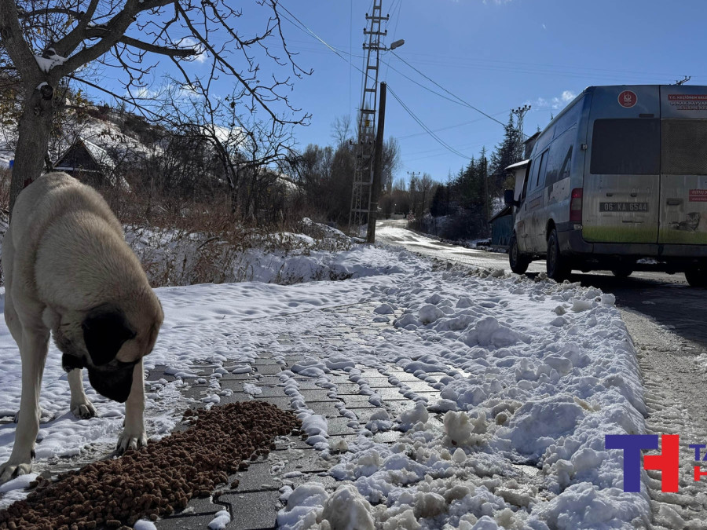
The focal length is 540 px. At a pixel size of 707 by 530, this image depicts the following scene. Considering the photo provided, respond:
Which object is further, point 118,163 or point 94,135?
point 118,163

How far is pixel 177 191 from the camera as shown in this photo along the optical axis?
19917 millimetres

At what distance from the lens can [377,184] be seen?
1009 inches

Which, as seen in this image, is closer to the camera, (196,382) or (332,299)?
(196,382)

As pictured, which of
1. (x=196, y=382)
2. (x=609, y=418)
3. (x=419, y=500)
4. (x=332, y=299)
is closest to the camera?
(x=419, y=500)

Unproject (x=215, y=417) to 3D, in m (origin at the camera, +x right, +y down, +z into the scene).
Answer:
(-0.87, 0.96, 3.46)

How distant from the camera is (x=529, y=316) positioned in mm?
6023

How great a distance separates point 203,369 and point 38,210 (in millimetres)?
2030

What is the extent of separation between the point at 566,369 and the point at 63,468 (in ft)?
10.5

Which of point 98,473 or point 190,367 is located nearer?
point 98,473

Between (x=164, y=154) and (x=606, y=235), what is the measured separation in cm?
1706

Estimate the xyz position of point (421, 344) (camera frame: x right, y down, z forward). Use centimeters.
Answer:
(70, 81, 556)

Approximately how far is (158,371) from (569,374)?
10.7ft

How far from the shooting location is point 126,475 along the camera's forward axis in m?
2.54

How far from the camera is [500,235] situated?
48.8 m

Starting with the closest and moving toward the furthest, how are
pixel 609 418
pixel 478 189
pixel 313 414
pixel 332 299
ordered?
pixel 609 418, pixel 313 414, pixel 332 299, pixel 478 189

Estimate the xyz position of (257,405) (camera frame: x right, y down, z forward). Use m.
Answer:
(-0.64, 0.94, 3.66)

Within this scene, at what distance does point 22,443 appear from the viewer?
278 cm

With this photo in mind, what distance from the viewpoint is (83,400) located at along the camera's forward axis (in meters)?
3.59

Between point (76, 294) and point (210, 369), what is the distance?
2.17 metres

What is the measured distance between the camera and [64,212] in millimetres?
3193

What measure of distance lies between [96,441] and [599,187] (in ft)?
27.6

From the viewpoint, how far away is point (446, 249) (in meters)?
32.2
